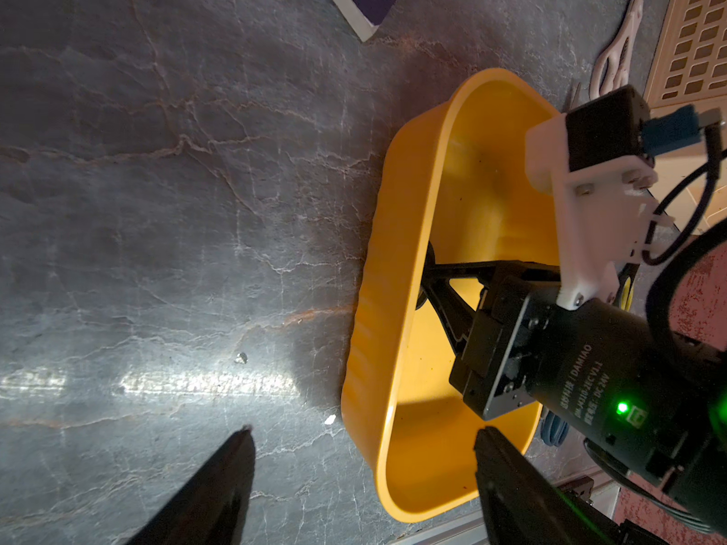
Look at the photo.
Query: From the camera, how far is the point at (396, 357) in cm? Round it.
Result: Approximately 15 centimeters.
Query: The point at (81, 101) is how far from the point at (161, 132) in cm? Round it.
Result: approx 3 centimeters
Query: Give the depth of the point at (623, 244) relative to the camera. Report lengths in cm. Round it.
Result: 14 centimeters or so.
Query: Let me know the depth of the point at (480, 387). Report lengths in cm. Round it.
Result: 14 centimeters from the camera.
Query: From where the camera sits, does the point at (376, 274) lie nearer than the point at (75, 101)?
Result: No.
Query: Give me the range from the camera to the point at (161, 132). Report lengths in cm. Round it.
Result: About 14 centimeters from the camera.
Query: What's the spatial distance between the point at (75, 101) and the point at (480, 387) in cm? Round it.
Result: I get 21 centimeters.
